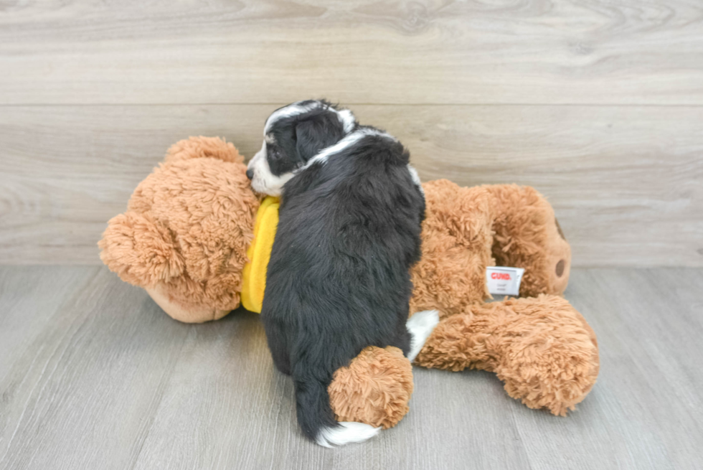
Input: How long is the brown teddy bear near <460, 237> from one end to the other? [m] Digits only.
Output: 0.461
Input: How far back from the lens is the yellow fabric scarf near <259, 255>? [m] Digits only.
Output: 0.592
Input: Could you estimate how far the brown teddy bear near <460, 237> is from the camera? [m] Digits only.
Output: 0.597
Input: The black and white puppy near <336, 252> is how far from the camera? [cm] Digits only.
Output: 49.7
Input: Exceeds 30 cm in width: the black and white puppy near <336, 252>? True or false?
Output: false
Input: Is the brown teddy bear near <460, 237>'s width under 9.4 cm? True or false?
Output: false
